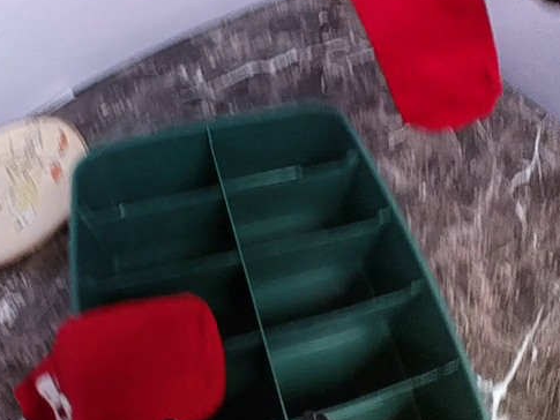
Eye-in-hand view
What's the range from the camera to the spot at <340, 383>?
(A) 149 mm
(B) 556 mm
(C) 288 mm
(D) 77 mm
C
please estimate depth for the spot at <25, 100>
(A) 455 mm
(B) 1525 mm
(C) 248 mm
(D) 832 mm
A
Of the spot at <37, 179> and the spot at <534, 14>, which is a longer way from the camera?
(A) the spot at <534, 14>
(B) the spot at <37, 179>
A
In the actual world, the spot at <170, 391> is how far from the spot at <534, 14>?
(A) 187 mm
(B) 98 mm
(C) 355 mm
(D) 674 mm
D
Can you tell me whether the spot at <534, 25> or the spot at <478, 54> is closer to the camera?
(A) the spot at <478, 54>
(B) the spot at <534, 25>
A
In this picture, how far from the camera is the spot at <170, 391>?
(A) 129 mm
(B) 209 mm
B
